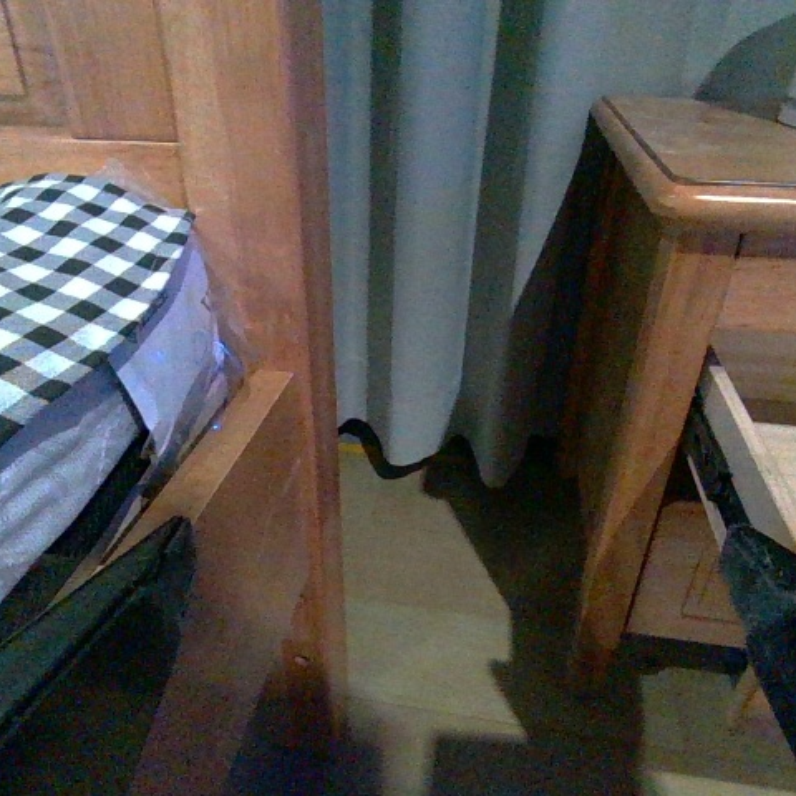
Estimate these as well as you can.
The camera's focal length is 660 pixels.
How far are the tips of the gripper jaws from the checked cover at (x=7, y=289), in inches?
Approx. 8.8 inches.
